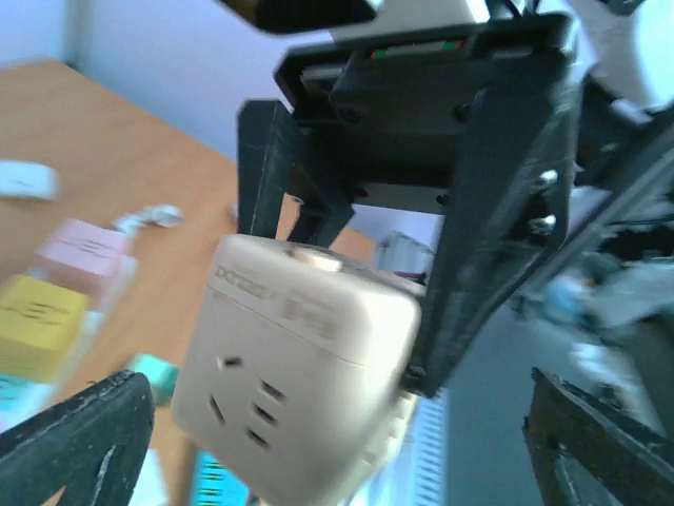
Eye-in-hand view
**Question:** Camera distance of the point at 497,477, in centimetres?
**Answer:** Approx. 52.8 cm.

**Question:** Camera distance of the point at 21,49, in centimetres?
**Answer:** Approx. 69.9 cm.

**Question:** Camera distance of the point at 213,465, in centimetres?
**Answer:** Approx. 36.8 cm.

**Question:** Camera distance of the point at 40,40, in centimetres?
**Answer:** Approx. 72.3 cm.

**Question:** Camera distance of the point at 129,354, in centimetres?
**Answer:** Approx. 43.4 cm.

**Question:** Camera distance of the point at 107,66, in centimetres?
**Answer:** Approx. 79.9 cm.

